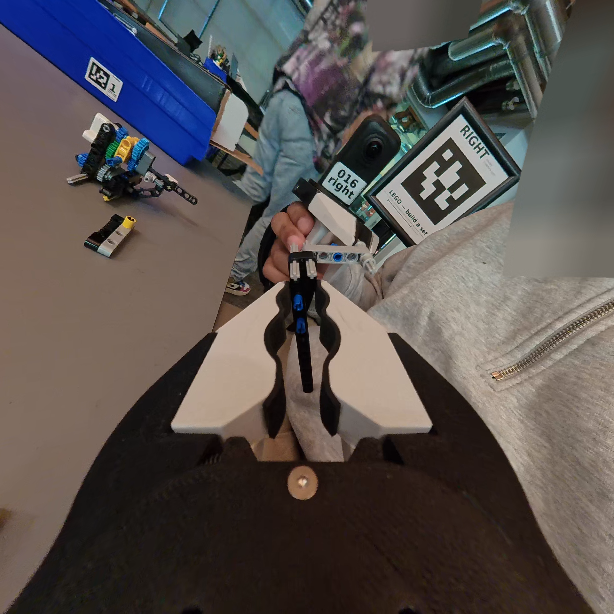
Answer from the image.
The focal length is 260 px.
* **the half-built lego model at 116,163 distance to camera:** 22.1 cm
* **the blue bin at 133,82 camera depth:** 37.0 cm
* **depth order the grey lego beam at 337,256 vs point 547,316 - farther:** point 547,316
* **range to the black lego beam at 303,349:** 15.3 cm
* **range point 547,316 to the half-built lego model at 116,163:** 37.7 cm
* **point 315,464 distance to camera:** 5.4 cm
